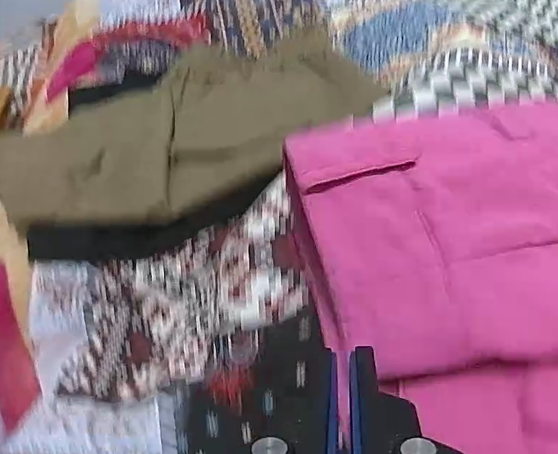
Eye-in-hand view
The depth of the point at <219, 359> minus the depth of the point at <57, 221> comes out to -4.2 inches.
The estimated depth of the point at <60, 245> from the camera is 12.5 inches.
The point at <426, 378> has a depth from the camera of 5.4 inches.
